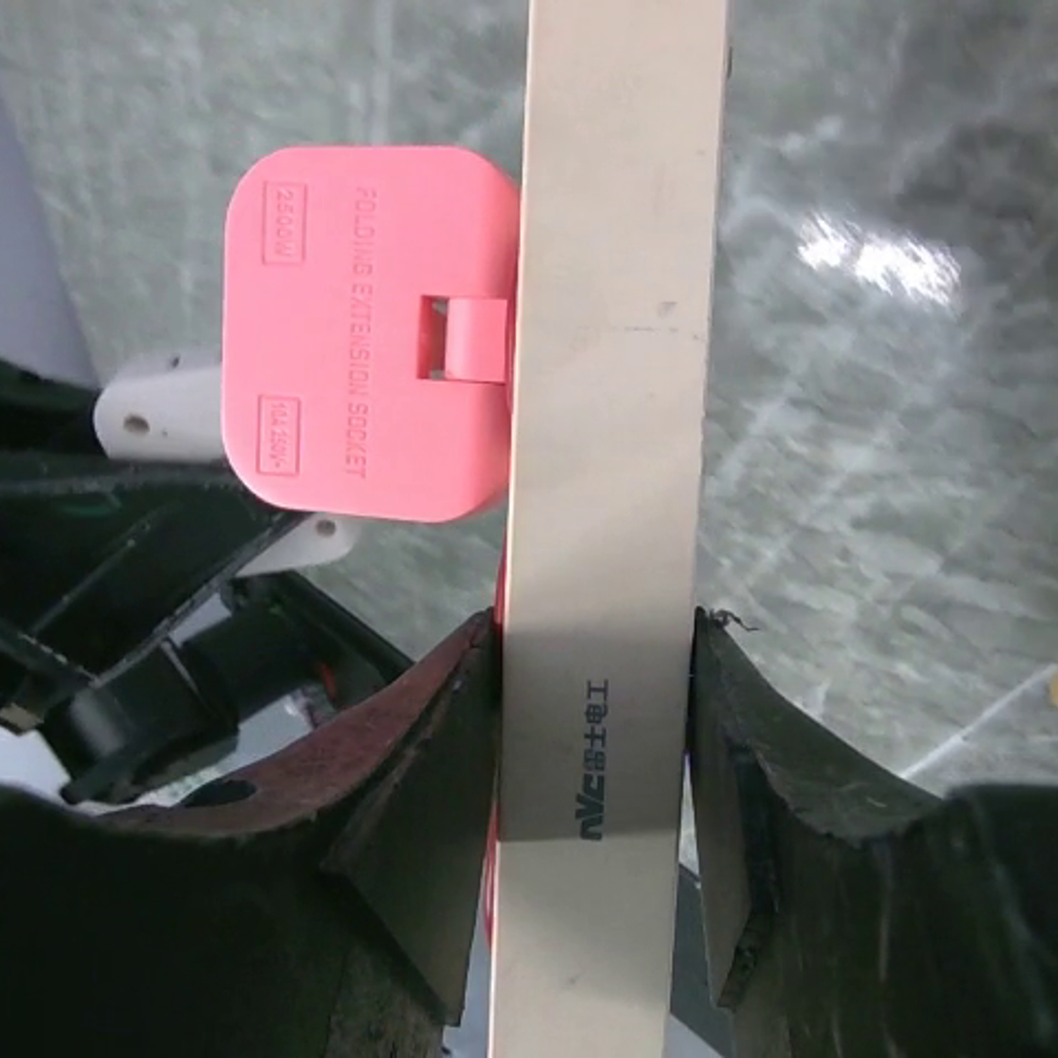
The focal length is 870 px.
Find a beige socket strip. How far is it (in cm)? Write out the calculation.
Pixel: (624, 87)
Endpoints: (509, 524), (694, 532)
Size in the image = √((694 − 509)² + (532 − 524)²) = 185 px
Physical size ≈ 2.7 cm
Distance = focal length × physical size ÷ size in the image = 870 × 2.7 ÷ 185 = 12.7 cm
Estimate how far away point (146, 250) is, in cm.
48.1
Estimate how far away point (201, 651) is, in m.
0.507
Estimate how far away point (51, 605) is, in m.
0.222
